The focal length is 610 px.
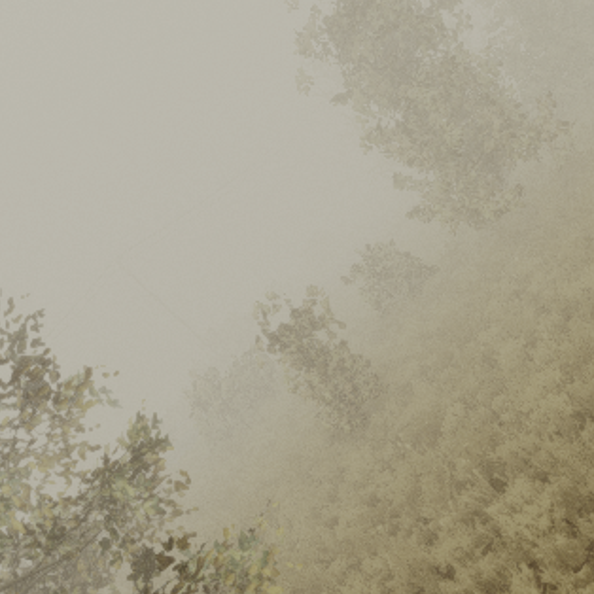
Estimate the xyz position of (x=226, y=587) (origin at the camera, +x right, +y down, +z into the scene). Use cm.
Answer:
(-66, 273, 540)

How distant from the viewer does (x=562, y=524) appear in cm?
527

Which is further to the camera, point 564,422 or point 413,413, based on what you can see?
point 413,413

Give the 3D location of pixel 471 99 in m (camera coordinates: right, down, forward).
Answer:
(4.05, -4.45, 14.38)

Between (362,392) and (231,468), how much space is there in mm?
8250

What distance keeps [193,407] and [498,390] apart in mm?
15705

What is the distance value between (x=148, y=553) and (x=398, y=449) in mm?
4693

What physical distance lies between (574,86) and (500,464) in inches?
682

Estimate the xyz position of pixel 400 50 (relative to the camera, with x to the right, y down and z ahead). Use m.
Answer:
(2.33, -5.40, 14.13)

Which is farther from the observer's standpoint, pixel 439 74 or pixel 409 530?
pixel 439 74

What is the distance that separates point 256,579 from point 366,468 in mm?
4152

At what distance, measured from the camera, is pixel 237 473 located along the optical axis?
16.8 m

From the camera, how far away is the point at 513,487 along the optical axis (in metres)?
6.34

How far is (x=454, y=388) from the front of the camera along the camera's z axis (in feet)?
30.4

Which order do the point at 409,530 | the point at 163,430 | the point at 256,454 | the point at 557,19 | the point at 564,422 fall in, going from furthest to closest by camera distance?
the point at 163,430, the point at 557,19, the point at 256,454, the point at 409,530, the point at 564,422

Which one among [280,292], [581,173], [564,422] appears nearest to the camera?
[564,422]

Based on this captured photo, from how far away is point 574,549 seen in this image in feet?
16.7

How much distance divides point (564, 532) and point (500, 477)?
4.75 ft

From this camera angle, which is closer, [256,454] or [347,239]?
[256,454]

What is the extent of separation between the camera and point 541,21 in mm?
19109

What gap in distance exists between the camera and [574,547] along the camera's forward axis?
509cm

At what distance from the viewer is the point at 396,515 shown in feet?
27.1

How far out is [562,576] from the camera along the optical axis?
4.84m
